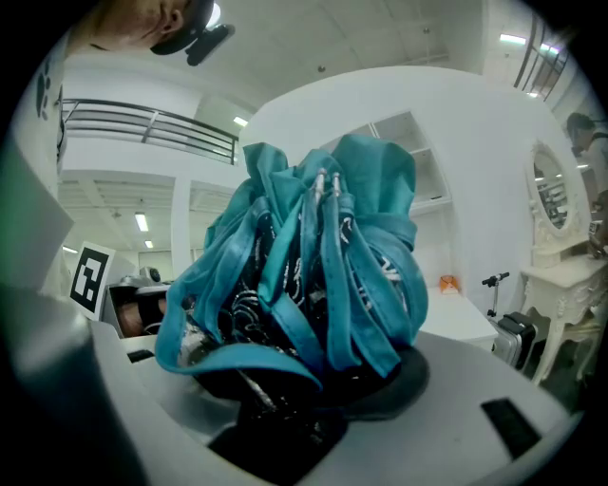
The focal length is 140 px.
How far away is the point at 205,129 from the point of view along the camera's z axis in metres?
1.916

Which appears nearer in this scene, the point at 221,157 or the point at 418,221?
the point at 418,221

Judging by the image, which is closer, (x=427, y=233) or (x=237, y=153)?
(x=427, y=233)

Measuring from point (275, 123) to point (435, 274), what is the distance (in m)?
2.383

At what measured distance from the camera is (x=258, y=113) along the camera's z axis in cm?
195.0

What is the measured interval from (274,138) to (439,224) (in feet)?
6.455

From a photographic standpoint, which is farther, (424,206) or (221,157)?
(221,157)

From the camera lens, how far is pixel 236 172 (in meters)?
2.191

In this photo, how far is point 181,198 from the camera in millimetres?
1532

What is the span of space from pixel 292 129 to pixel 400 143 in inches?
45.33

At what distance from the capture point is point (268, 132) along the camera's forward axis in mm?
1679

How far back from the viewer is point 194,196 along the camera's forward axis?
84.50 inches

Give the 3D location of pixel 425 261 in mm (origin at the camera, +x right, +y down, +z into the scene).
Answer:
(822, 127, 824)

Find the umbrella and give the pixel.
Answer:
[305, 265]

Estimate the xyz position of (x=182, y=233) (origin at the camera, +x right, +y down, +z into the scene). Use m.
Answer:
(-1.605, -0.132, 1.534)

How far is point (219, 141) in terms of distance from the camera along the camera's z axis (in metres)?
2.146

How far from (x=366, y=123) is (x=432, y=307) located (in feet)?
3.895

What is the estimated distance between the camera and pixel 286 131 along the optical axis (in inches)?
56.24
